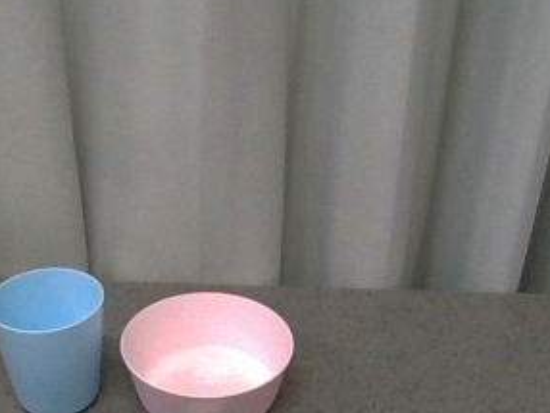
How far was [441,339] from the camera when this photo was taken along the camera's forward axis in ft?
2.016

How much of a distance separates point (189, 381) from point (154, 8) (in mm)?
273

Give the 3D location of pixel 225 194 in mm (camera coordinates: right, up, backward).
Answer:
(-41, 9, -632)

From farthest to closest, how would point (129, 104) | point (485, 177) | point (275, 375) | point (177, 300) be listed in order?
point (485, 177) > point (129, 104) > point (177, 300) > point (275, 375)

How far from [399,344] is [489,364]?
0.068m

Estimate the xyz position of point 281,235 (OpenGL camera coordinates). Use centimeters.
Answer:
(0.5, -2.6, -68.4)

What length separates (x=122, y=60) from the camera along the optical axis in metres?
0.592

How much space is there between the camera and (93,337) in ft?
1.611

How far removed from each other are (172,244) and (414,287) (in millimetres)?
231

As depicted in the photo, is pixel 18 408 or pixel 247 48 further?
pixel 247 48

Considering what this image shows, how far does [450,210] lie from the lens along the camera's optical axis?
69.1 cm

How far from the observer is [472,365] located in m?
0.585

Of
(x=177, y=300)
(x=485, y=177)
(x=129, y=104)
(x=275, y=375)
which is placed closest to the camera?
(x=275, y=375)

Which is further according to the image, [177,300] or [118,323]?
[118,323]

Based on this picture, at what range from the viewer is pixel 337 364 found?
578 millimetres

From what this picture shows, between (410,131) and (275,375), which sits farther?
(410,131)

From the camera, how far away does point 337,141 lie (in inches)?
25.19

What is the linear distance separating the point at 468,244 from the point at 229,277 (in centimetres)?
21.2

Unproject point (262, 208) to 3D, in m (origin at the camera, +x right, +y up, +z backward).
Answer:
(-0.012, -0.002, -0.652)

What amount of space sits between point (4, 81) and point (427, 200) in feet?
1.214

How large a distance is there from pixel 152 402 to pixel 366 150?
0.886 feet

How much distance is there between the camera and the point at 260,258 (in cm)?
67.3

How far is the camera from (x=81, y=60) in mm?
598
